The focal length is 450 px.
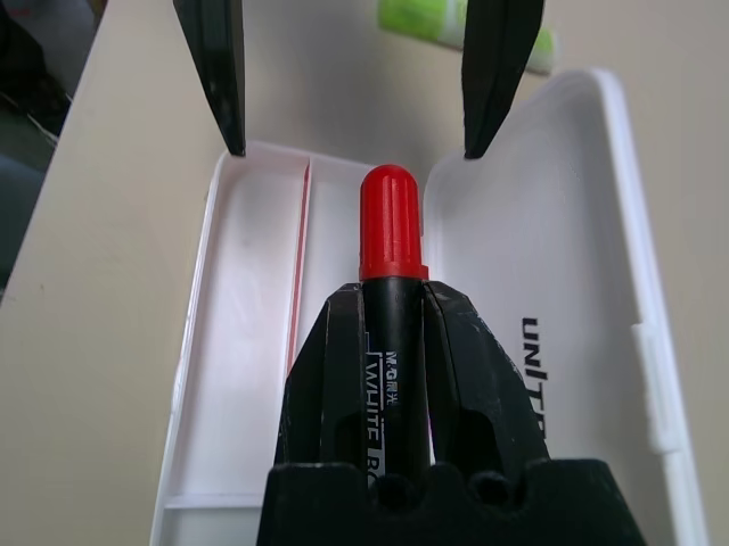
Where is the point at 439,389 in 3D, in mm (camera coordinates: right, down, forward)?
(17, 25, 93)

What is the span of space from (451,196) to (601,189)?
0.073 metres

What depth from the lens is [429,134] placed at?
0.772ft

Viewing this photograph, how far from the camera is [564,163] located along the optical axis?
138 mm

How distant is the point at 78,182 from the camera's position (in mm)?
178

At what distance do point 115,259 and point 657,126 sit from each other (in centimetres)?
32.6

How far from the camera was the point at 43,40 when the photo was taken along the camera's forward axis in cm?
98.6

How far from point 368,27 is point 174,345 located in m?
0.197

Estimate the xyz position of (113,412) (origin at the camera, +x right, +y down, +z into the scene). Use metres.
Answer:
(-0.086, 0.050, 0.157)

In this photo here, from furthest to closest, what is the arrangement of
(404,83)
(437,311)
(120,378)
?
(404,83) → (120,378) → (437,311)

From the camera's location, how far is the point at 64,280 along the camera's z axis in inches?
6.53

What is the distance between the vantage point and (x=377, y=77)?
239 millimetres

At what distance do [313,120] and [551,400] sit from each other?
0.534 feet

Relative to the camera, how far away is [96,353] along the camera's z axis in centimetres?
16.1

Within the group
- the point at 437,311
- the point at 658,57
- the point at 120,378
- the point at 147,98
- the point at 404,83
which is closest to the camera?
the point at 437,311

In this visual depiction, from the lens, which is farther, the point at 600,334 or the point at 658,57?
the point at 658,57

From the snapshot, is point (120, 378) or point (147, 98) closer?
point (120, 378)

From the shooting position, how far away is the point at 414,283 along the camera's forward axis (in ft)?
0.390

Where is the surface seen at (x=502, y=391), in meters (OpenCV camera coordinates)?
(0.027, 0.022, 0.082)

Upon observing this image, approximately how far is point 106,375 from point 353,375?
0.118m

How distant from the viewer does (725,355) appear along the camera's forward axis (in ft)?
0.796

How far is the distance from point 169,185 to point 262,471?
0.121 m

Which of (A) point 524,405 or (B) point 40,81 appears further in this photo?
(B) point 40,81
